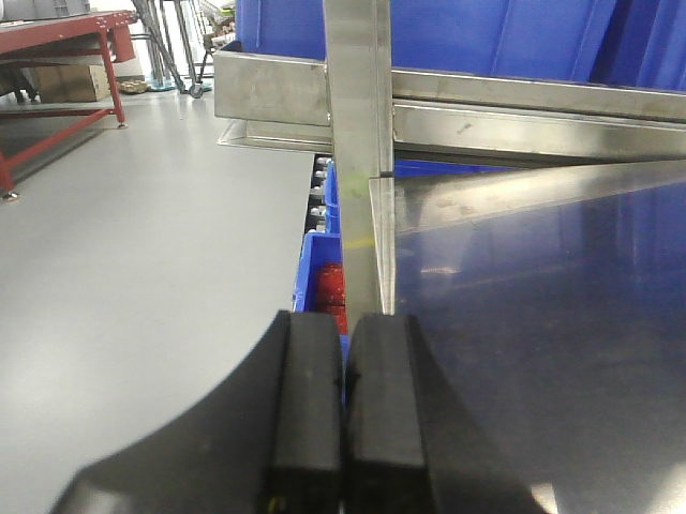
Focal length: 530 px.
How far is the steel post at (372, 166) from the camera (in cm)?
57.7
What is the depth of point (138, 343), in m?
1.321
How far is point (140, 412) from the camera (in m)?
1.130
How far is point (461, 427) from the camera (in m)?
0.080
